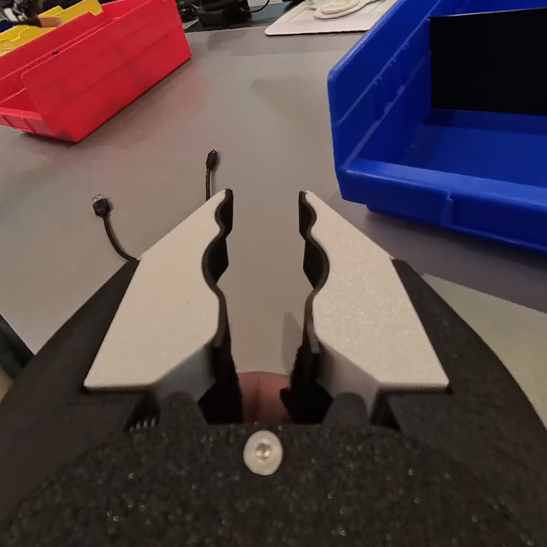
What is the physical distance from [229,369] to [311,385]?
4.6 centimetres

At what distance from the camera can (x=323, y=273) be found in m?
0.093

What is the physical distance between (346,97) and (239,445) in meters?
0.175

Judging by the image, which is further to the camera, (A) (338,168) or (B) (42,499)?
(A) (338,168)

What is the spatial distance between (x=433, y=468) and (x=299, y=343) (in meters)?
0.142

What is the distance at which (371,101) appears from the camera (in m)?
0.192

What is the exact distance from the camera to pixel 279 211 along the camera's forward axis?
0.258m

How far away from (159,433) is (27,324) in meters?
0.268

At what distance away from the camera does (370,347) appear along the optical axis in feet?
0.239

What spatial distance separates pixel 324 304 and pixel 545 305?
0.152m

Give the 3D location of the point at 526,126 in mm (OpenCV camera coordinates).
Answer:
(190, -111, 233)

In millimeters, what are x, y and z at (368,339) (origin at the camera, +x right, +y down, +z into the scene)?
(21, 14, 74)

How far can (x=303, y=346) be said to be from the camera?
0.080 metres

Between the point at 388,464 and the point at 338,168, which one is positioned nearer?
the point at 388,464

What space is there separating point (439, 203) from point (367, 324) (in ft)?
0.408

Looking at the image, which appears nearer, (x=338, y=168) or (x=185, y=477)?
(x=185, y=477)

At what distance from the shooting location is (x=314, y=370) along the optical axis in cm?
7.9

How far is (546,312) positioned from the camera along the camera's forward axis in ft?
0.549

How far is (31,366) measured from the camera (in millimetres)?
69

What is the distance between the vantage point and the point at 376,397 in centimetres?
6.7

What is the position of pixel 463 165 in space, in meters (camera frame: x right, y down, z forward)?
(0.139, -0.080, 0.230)
